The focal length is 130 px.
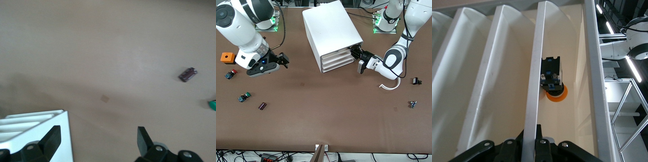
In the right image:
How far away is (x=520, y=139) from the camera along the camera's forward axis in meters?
0.124

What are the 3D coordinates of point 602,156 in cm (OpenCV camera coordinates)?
(4.9, 5.9, 10.3)

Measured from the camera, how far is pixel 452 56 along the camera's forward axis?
19.3 centimetres

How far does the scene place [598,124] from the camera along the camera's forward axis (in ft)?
0.372

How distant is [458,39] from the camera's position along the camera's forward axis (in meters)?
0.202

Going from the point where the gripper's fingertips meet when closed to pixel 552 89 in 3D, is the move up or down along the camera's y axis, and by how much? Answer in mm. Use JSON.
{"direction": "up", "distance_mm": 51}

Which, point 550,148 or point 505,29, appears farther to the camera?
point 505,29

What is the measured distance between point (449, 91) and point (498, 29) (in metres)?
0.114

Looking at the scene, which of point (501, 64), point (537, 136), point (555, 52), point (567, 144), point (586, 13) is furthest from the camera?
point (555, 52)

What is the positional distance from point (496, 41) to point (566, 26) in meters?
0.121

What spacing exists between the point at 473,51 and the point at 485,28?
1.98 inches

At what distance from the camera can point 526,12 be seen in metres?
0.219

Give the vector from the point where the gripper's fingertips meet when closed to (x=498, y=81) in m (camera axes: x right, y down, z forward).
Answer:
(-0.050, -0.063, 0.021)

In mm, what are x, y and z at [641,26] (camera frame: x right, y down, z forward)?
(413, -230, 532)

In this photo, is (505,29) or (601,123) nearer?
(601,123)

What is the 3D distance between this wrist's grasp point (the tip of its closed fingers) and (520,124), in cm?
6.7

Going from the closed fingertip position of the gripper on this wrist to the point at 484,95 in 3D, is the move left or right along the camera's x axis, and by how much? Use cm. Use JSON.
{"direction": "left", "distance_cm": 5.8}

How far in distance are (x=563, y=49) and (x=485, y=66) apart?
6.26 inches

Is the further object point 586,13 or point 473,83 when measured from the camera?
point 473,83

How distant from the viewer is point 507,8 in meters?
0.207

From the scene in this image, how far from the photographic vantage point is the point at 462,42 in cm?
20.9

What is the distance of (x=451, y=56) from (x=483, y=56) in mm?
61

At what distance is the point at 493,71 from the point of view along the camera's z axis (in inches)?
7.00

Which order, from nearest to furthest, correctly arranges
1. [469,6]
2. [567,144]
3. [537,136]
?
[567,144] < [537,136] < [469,6]

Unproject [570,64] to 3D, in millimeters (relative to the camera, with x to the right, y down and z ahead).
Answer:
(66, -41, 297)

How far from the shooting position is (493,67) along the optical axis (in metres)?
0.178

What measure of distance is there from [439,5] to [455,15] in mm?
100
